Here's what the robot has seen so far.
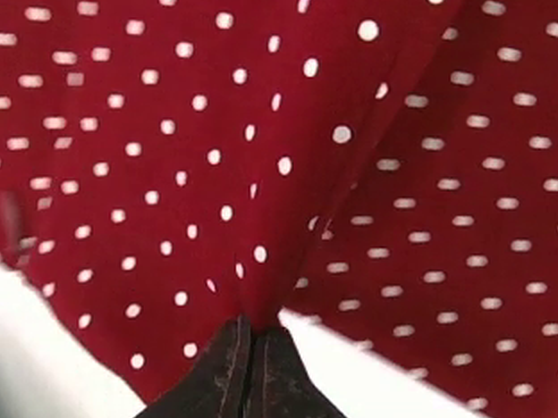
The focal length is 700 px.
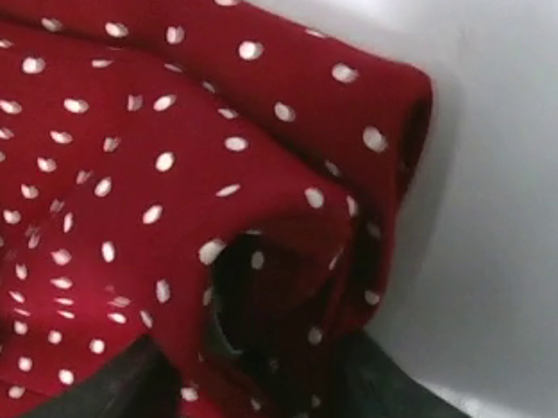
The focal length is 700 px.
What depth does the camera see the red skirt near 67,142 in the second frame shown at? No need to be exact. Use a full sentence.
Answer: The red skirt near 67,142 in the second frame shown is at a depth of 0.14 meters.
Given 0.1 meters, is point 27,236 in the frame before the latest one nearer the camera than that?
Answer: no
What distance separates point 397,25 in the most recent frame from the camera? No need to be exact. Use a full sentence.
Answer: Along the camera's viewing axis, point 397,25 in the most recent frame is 0.12 meters out.
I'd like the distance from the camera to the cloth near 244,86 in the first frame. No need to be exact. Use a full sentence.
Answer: The cloth near 244,86 in the first frame lies at roughly 0.19 meters from the camera.
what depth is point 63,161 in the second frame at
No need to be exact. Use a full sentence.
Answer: The camera is separated from point 63,161 in the second frame by 0.15 meters.
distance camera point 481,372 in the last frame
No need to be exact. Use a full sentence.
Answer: Point 481,372 in the last frame lies at roughly 0.13 meters from the camera.
